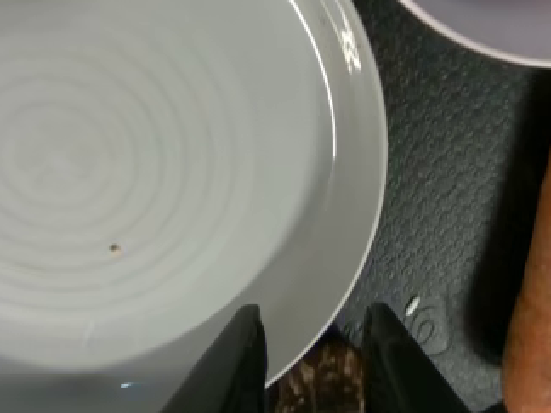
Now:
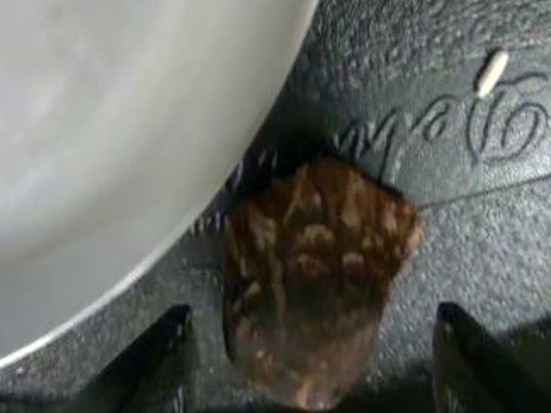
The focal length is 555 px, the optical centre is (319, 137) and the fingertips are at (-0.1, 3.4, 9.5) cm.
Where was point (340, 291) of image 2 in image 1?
[341, 404]
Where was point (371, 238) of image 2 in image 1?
[355, 380]
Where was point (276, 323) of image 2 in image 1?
out of view
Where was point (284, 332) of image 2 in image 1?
out of view
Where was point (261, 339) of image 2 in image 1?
out of view
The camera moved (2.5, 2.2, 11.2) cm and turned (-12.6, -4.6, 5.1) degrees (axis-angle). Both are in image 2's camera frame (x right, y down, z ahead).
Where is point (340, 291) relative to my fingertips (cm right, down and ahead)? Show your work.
Match in image 1: (341, 404)
Lens distortion: small
Corrected for the turn = (341, 404) rotated by (12.6, 4.6, -5.1) degrees = (400, 263)
Shift in x = 400 - 340 = 60 px
Pixels from centre = 400 - 319 = 81 px
Depth = (focal length * move right - pixels from centre * move ahead) / shift = (555 * 2.5 - 81 * 11.2) / 60 = (1387.5 - 907.2) / 60 = 480.3 / 60 = 8.0 cm
Right of the camera = (x - centre x) * depth / focal length = (340 - 319) * 8.0 / 555 = 0.3 cm
Down from the camera = (y - centre y) * depth / focal length = (291 - 137) * 8.0 / 555 = 2.2 cm
Offset = (right, down, depth) - fingertips = (0.3, 2.2, 8.0) - (-0.1, 3.4, 9.5) = (0.4, -1.2, -1.5) cm
If I closed now, would that point be between the fingertips? maybe
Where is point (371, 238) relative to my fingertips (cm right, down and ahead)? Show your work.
Match in image 1: (355, 380)
Lens distortion: too large to triangulate
Depth ≈ 8.3 cm
Right of the camera = (x - centre x) * depth / focal length = (371 - 319) * 8.3 / 555 = 0.8 cm
Down from the camera = (y - centre y) * depth / focal length = (238 - 137) * 8.3 / 555 = 1.5 cm
Offset = (right, down, depth) - fingertips = (0.8, 1.5, 8.3) - (-0.1, 3.4, 9.5) = (0.9, -1.9, -1.2) cm
If I closed now, would that point be between the fingertips? no
